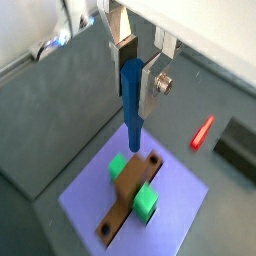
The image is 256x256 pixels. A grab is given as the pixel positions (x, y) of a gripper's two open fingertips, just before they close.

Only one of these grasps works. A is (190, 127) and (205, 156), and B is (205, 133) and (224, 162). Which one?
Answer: A

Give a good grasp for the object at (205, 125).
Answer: [[196, 128], [209, 139]]

